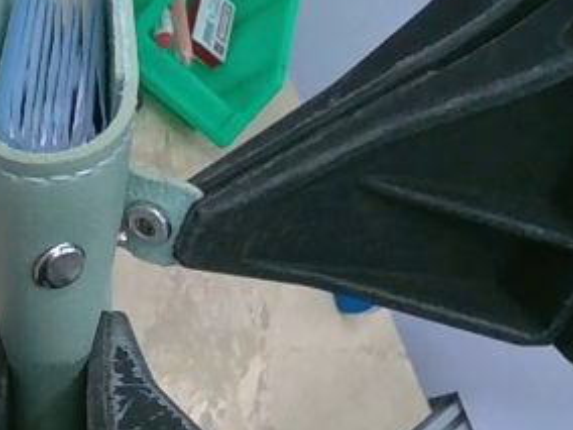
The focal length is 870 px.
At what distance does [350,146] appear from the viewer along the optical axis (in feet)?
0.528

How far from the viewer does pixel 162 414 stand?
9.6 centimetres

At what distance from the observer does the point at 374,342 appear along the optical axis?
0.795 metres

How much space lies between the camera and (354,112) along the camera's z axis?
0.551 feet

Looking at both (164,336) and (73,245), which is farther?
(164,336)

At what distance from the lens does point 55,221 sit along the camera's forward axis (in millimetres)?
96

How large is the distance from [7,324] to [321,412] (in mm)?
616

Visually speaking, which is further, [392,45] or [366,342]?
[366,342]

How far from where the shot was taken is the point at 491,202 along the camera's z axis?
17.7cm

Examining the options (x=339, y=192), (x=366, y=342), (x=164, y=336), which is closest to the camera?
(x=339, y=192)

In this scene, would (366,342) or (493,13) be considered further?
(366,342)

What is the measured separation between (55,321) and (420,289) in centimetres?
9.7

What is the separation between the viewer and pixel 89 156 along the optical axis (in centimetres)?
9.2

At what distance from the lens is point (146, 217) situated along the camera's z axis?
0.520ft

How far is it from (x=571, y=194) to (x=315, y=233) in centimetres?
5.1

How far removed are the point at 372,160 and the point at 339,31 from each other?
66.9 centimetres

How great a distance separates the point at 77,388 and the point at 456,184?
9.7 centimetres

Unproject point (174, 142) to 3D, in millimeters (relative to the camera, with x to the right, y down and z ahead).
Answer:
(-88, -56, 668)

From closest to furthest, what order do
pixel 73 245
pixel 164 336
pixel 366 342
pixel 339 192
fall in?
pixel 73 245
pixel 339 192
pixel 164 336
pixel 366 342

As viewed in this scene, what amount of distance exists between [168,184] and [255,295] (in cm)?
53.0

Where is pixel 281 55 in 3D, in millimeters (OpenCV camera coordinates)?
(-7, -122, 674)

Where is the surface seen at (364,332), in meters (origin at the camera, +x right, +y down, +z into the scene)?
(0.062, 0.101, 0.785)

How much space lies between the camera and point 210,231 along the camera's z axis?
161 mm
